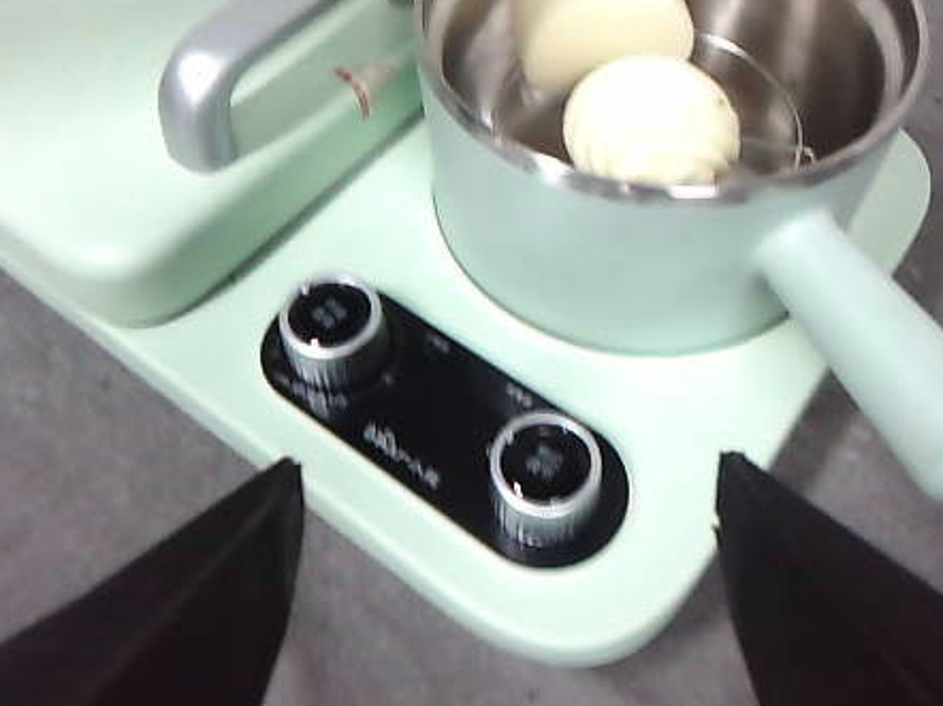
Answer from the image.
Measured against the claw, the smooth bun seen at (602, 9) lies right.
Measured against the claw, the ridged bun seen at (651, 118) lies right.
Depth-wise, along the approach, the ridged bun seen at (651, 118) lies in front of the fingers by 187 millimetres.
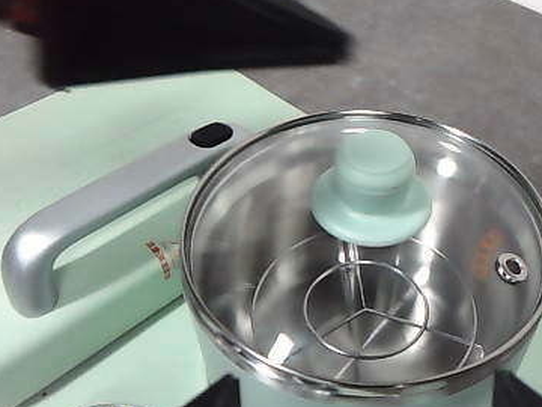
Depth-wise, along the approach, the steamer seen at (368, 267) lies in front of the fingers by 197 millimetres.
